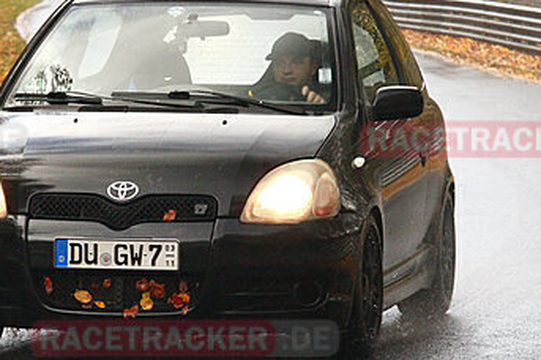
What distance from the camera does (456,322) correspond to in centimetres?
906

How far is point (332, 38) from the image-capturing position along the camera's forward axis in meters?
8.60

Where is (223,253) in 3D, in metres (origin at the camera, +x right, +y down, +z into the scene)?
(-0.19, 0.29, 7.37)

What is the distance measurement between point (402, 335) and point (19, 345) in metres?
1.80

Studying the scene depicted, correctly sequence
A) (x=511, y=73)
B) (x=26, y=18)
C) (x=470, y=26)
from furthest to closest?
(x=26, y=18) > (x=470, y=26) > (x=511, y=73)

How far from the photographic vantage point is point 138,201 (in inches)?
293

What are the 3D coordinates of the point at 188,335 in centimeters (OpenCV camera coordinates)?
(-35, 67, 791)

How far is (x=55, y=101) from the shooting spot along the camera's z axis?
27.6 feet

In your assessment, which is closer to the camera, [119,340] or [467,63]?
[119,340]

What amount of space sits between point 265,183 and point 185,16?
158cm

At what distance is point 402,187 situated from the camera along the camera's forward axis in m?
8.66

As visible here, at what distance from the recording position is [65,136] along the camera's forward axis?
7844mm

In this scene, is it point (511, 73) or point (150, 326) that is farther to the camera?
point (511, 73)

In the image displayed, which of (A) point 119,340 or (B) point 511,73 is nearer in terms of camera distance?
(A) point 119,340

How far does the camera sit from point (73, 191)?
7483 mm

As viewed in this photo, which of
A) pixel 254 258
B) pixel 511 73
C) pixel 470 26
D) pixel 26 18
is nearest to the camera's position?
pixel 254 258

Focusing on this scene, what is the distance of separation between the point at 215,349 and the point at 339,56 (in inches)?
59.7

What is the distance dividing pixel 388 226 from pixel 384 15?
191 centimetres

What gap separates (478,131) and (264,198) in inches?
529

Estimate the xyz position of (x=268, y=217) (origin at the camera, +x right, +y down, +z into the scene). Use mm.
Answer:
(-7, 150, 7480)

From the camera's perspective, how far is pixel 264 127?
7.93 metres

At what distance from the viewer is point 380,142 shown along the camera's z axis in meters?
8.49

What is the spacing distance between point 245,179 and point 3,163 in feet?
3.37
